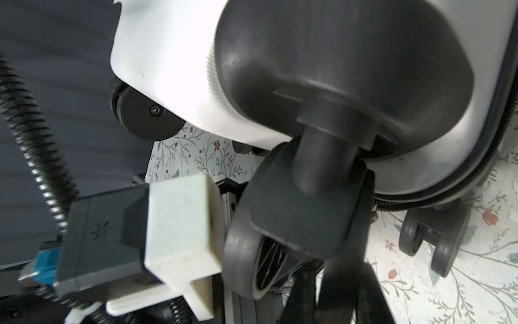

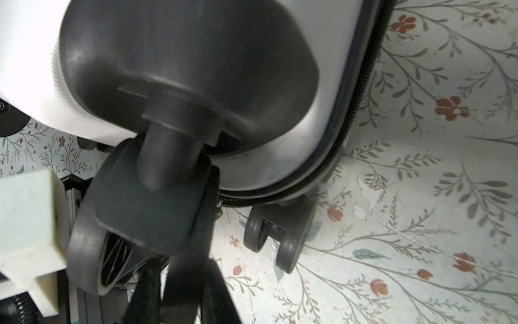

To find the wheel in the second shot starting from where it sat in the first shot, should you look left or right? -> left
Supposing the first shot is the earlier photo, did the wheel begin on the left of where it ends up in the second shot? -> no
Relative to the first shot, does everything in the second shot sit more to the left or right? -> left
